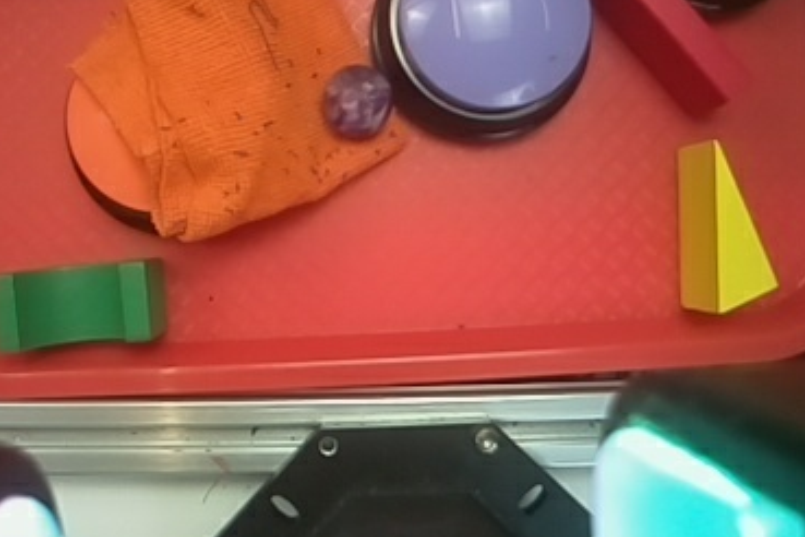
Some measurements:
the small shiny purple ball near (358,99), width
Tell me briefly. -> Looks like 1.0 in.
Estimate the true distance between the red tray near (337,289) and the orange cloth near (227,68). Tell me briefly. -> They're about 3.8 in apart.
need distance the small shiny purple ball near (358,99) to the purple button near (487,22)
Tell me briefly. -> My estimate is 2.1 in.
